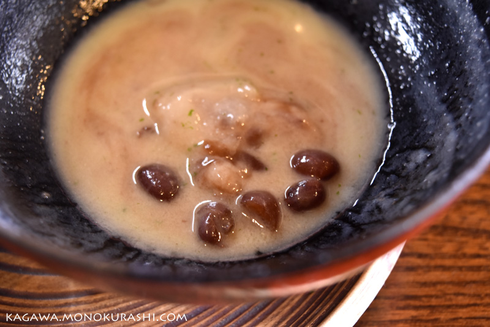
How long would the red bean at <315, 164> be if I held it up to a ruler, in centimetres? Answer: 1.2 cm
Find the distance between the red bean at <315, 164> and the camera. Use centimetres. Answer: 17.2 cm
